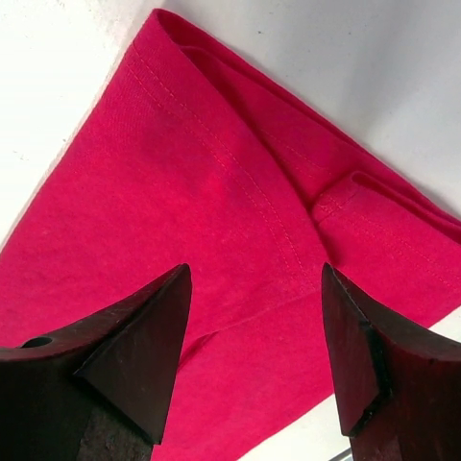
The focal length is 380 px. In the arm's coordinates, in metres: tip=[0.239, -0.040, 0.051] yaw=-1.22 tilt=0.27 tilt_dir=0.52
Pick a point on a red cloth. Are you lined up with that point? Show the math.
Red cloth: pixel (199, 165)
Spot straight below the gripper: (261, 220)
Offset right in the picture ~ -0.028 m
Offset up in the picture ~ 0.029 m
Picture right, in the arm's axes = (cos(yaw), sin(yaw)) = (cos(-1.22), sin(-1.22)) = (0.344, -0.939)
Picture up, in the arm's axes = (-sin(yaw), cos(yaw)) = (0.939, 0.344)
Move = offset right * picture right + offset up * picture up = -0.028 * (0.344, -0.939) + 0.029 * (0.939, 0.344) = (0.018, 0.036) m
New position = tip + move = (0.239, -0.040) + (0.018, 0.036) = (0.257, -0.004) m
Length of the move = sqrt(0.018**2 + 0.036**2) = 0.040 m
Lined up (within 0.02 m)? 0.040 >= 0.02, so no
